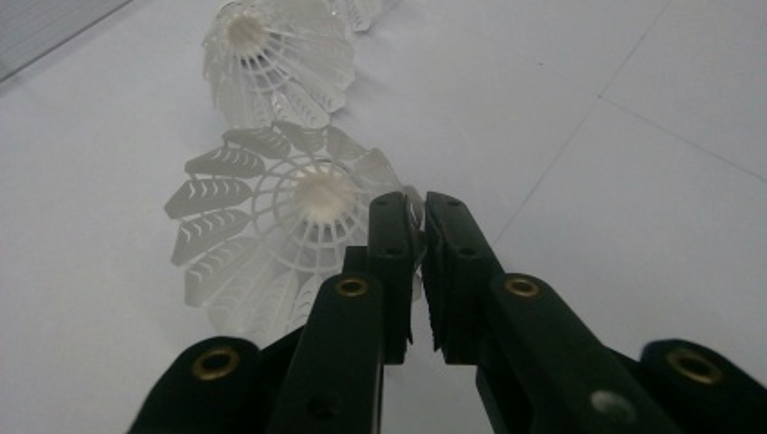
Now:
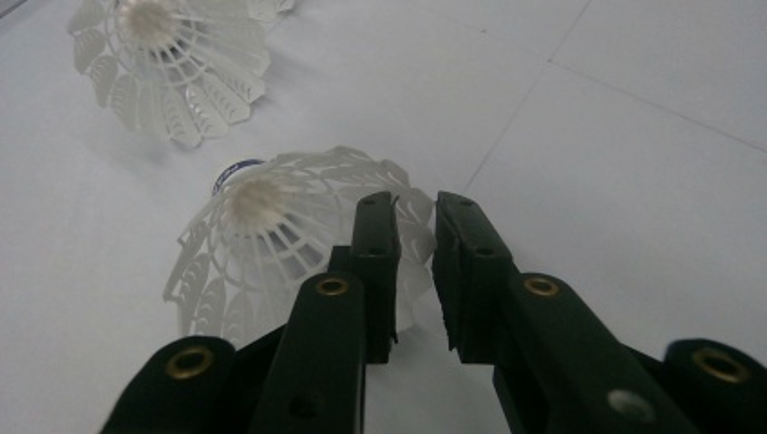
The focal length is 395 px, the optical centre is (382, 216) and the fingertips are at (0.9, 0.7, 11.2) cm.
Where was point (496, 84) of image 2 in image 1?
[550, 114]
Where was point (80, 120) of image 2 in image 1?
[188, 117]
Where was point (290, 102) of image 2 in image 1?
[365, 115]
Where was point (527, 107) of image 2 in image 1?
[577, 138]
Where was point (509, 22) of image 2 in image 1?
[563, 58]
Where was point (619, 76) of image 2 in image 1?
[662, 116]
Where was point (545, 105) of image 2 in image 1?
[593, 137]
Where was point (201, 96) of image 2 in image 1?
[285, 103]
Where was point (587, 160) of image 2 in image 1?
[628, 190]
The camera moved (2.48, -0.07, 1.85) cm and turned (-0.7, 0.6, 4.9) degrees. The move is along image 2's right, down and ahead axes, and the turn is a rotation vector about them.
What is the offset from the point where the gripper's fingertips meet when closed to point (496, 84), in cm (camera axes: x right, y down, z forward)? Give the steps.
In image 1: (550, 114)
Lens distortion: small
Corrected for the turn = (550, 114) rotated by (0.7, -0.6, -4.9) degrees = (536, 95)
Disparity in x = 536 − 496 = 40 px
Pixels from centre = 536 − 382 = 154 px
Depth = (focal length × move right − pixels from centre × move ahead) / disparity = (395 × 2.48 − 154 × 1.85) / 40 = (979.6 − 284.9) / 40 = 694.7 / 40 = 17.4 cm
Right of the camera = (x − centre x) × depth / focal length = (496 − 382) × 17.4 / 395 = 5.0 cm
Down from the camera = (y − centre y) × depth / focal length = (84 − 216) × 17.4 / 395 = -5.8 cm
Offset = (right, down, depth) − fingertips = (5.0, -5.8, 17.4) − (0.9, 0.7, 11.2) = (4.1, -6.5, 6.2) cm
Would closing now pinch that exact spot? no
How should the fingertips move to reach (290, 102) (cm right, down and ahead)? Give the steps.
In image 1: (365, 115)
Lens distortion: small
Corrected for the turn = (365, 115) rotated by (0.7, -0.6, -4.9) degrees = (352, 112)
Disparity in x = 352 − 290 = 62 px
Pixels from centre = 352 − 382 = -30 px
Depth = (focal length × move right − pixels from centre × move ahead) / disparity = (395 × 2.48 − (-30) × 1.85) / 62 = (979.6 − (-55.5)) / 62 = 1035.1 / 62 = 16.7 cm
Right of the camera = (x − centre x) × depth / focal length = (290 − 382) × 16.7 / 395 = -3.9 cm
Down from the camera = (y − centre y) × depth / focal length = (102 − 216) × 16.7 / 395 = -4.8 cm
Offset = (right, down, depth) − fingertips = (-3.9, -4.8, 16.7) − (0.9, 0.7, 11.2) = (-4.8, -5.5, 5.5) cm
Would closing now pinch that exact spot? no
